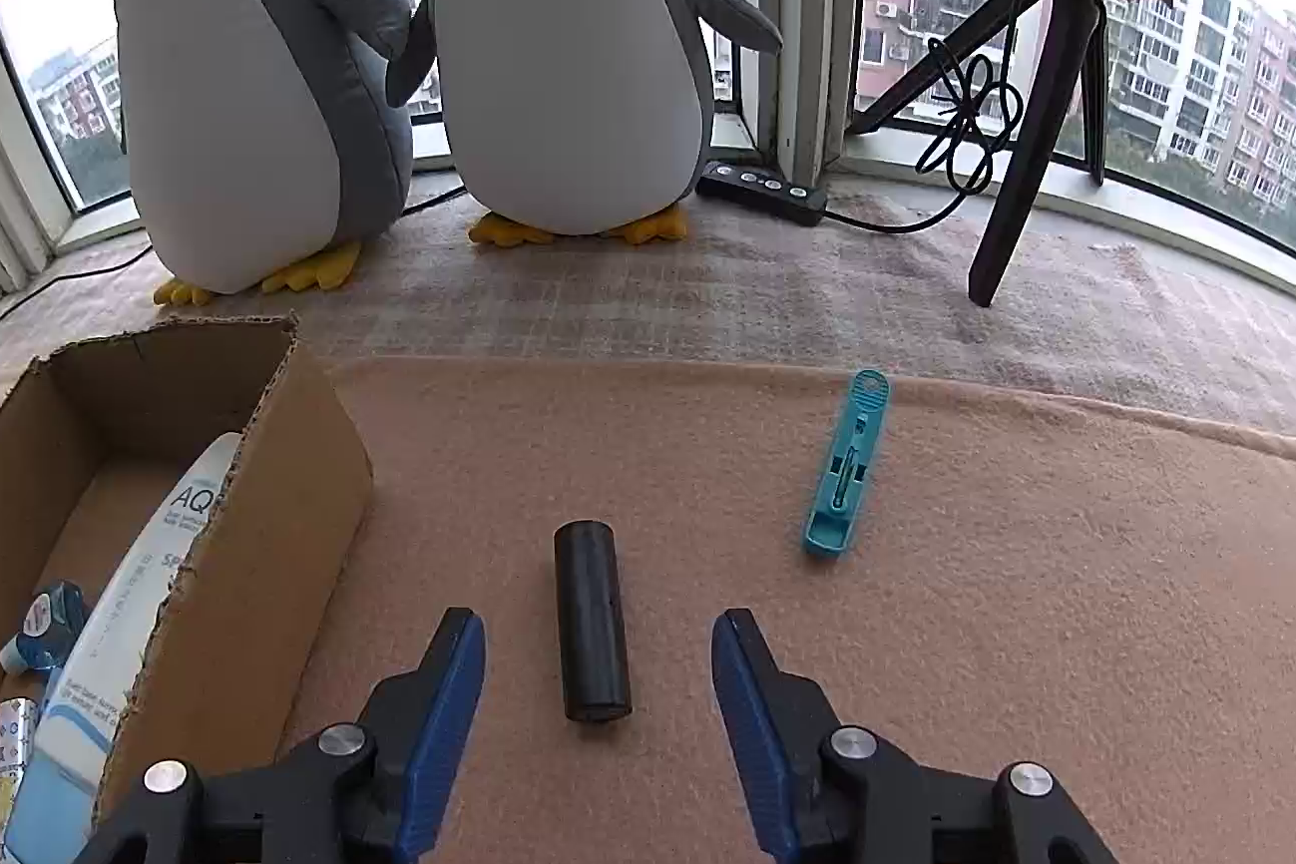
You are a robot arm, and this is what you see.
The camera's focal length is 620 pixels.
(1) How wide is the black cylinder at column 591, row 636, so I know how far to open the claw? I need it in centimeters. Reply in plain English.
Solution: Approximately 1.7 cm.
(2) Which is closer to the camera if you compare the power strip at column 760, row 182 and the black cylinder at column 591, row 636? Reply in plain English.
Solution: The black cylinder sits closer.
(3) Depth of the black tripod at column 1043, row 72 from the viewer? I need it in centimeters. Reply in plain English.
Solution: It's 17.0 cm away.
